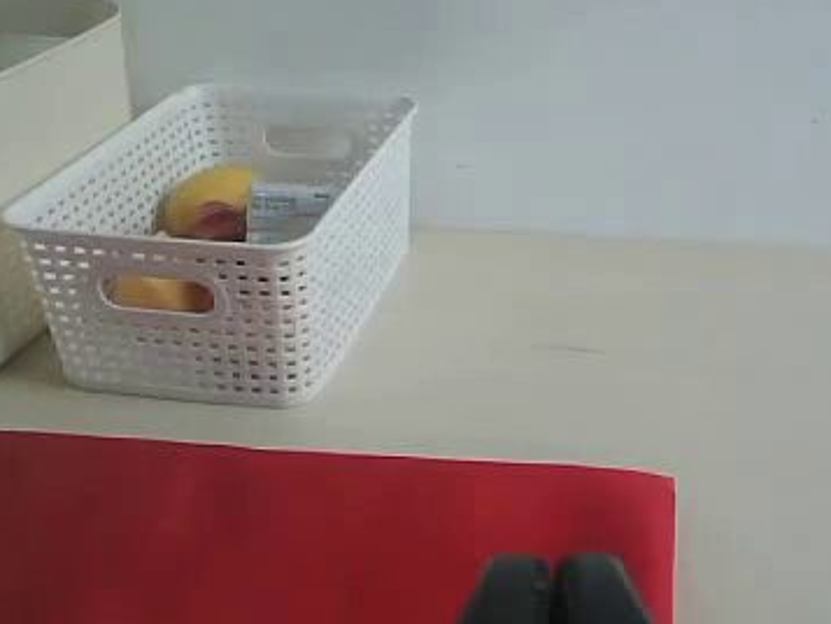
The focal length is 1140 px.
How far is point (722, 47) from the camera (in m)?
0.65
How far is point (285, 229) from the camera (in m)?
0.57
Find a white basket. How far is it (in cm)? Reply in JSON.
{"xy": [294, 301], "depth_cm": 51.9}
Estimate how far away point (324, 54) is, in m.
0.68
